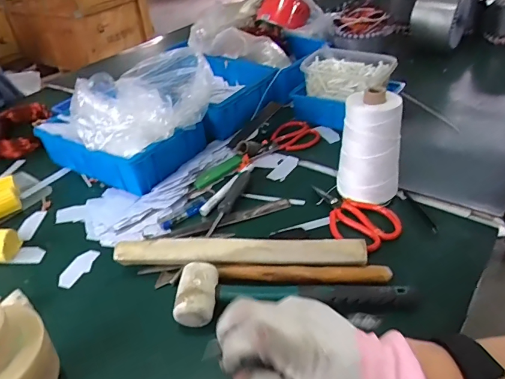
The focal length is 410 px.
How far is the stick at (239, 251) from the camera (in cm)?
55.6
